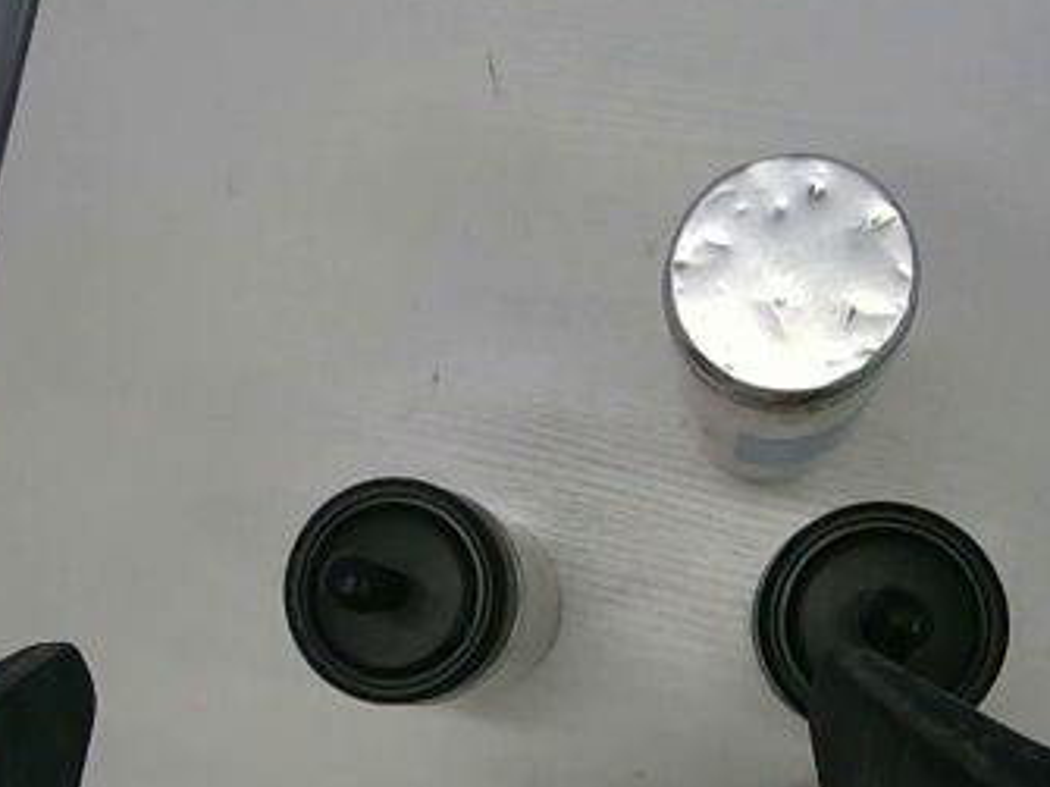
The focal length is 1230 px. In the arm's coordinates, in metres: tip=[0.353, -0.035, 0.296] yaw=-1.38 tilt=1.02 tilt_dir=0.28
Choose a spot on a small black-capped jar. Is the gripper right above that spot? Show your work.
Small black-capped jar: at (405, 587)
Spot straight below the gripper: (603, 688)
Offset right in the image ≈ -0.044 m
Offset up in the image ≈ 0.025 m
Image right, in the arm's axes = (cos(yaw), sin(yaw)) = (cos(-1.38), sin(-1.38)) = (0.190, -0.982)
Image up, in the arm's axes = (-sin(yaw), cos(yaw)) = (0.982, 0.190)
Move = offset right × image right + offset up × image up = -0.044 × (0.190, -0.982) + 0.025 × (0.982, 0.190) = (0.016, 0.048) m
Goal = tip + move = (0.353, -0.035) + (0.016, 0.048) = (0.369, 0.013) m
Length of the move = √(0.016² + 0.048²) = 0.051 m
Lined up (within 0.02 m)? 0.051 ≥ 0.02, so no
